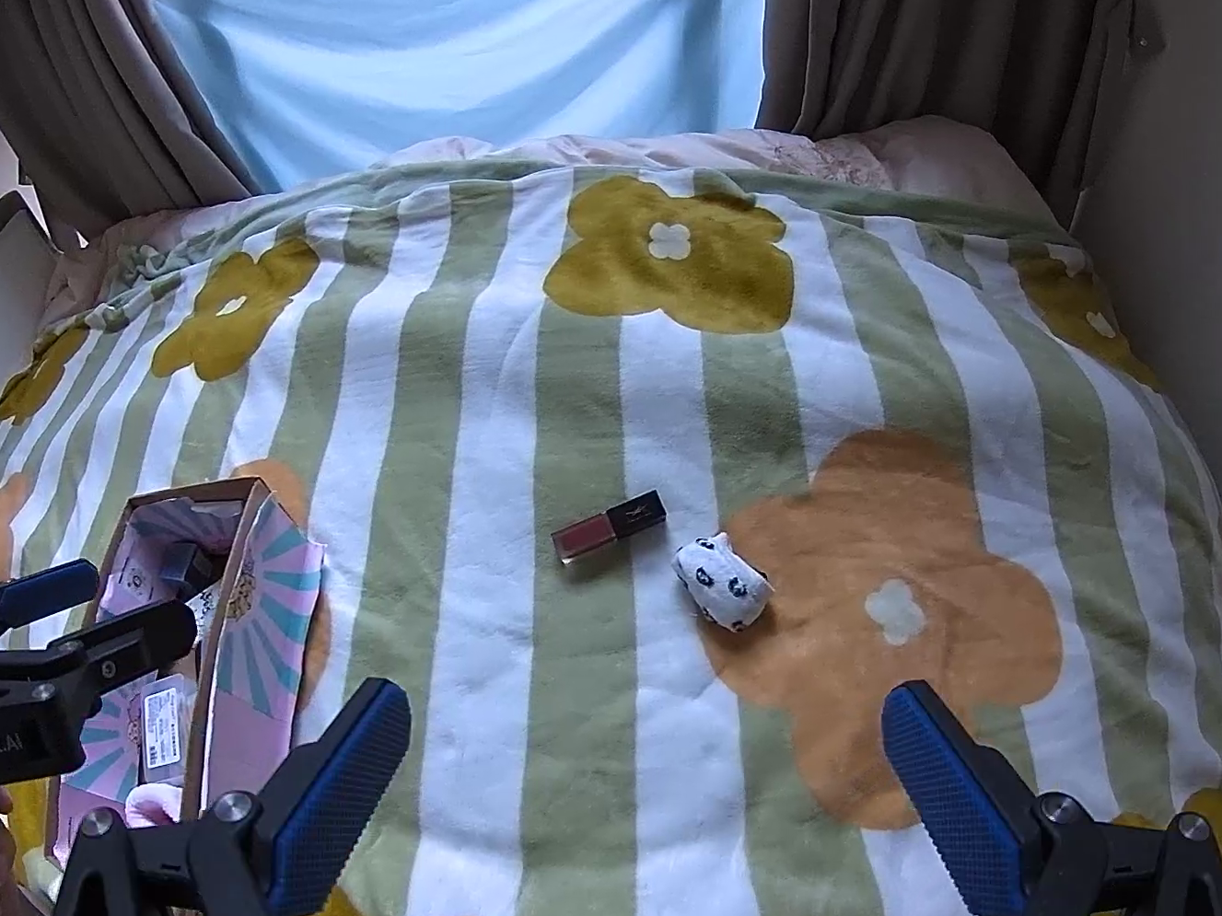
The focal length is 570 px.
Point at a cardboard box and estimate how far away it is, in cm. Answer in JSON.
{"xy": [224, 626], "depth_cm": 28.0}
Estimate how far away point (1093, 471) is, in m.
0.362
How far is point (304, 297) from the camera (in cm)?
54.0
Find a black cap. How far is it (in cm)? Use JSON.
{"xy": [610, 525], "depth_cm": 40.2}
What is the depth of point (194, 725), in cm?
24.3
